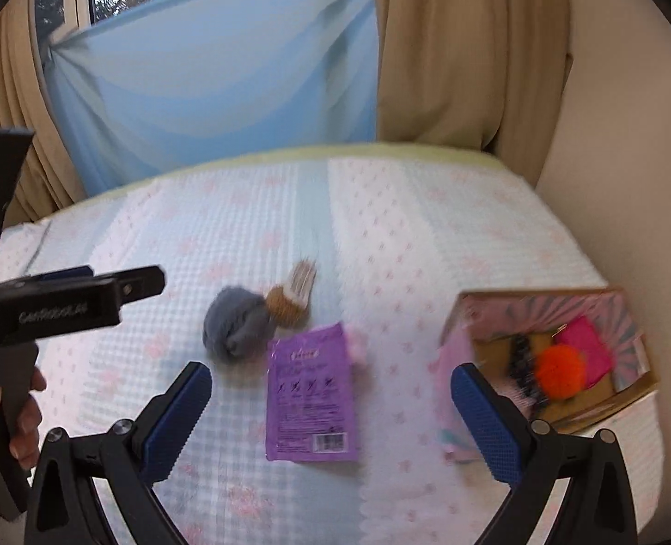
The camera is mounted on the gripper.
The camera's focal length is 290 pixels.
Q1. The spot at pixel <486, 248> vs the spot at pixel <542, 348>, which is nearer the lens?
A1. the spot at pixel <542, 348>

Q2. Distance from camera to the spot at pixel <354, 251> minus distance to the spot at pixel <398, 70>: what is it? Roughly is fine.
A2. approx. -12 centimetres

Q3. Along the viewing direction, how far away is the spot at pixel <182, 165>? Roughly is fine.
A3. approx. 89 centimetres

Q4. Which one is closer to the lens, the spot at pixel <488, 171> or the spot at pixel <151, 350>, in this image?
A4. the spot at pixel <151, 350>

